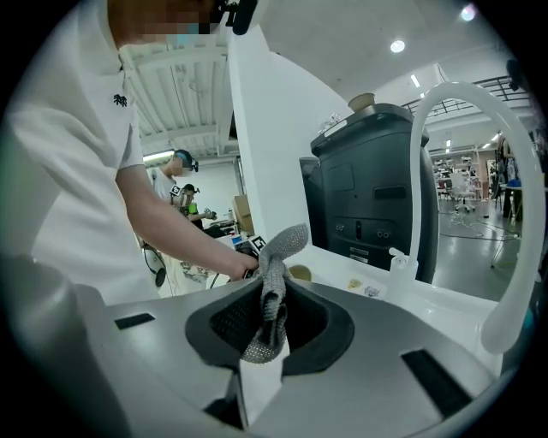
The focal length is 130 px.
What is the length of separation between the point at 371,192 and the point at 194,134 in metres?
3.032

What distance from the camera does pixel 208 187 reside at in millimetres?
3108

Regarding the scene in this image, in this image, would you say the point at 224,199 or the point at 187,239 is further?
the point at 224,199

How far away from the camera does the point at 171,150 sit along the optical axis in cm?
221.4

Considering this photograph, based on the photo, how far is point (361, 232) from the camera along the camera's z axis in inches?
20.19

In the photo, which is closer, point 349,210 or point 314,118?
point 349,210

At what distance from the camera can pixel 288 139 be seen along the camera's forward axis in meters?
0.572

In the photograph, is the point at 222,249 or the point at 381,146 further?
the point at 381,146

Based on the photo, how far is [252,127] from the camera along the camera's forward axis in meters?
0.501

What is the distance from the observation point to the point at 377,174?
0.402 meters

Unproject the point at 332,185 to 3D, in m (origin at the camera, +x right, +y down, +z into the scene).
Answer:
(0.310, -0.165, 0.628)

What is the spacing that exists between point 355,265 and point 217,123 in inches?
109.81

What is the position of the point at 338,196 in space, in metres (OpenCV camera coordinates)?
(0.329, -0.104, 0.604)

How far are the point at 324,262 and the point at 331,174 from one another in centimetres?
43.7

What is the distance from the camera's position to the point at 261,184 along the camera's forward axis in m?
0.534

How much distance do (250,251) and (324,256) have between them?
0.299 meters

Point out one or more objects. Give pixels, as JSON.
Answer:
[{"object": "grey knitted cloth", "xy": [276, 257]}]

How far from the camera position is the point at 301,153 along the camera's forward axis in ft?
3.890
